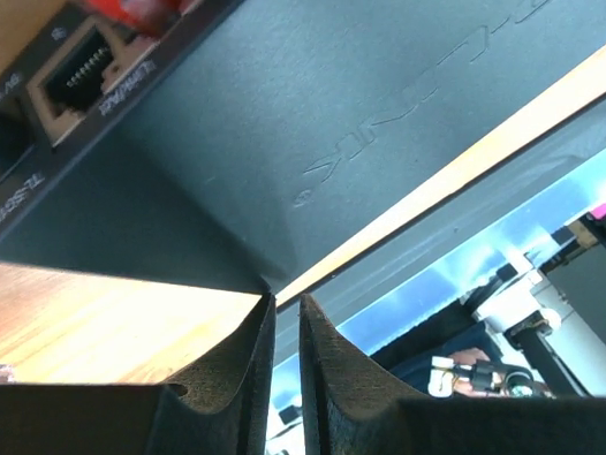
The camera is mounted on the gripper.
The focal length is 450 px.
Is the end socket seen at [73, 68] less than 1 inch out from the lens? no
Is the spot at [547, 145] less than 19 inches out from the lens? yes
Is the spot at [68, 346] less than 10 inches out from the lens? yes
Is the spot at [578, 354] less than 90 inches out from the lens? no
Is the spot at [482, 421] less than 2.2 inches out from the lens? yes
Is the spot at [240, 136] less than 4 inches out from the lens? yes
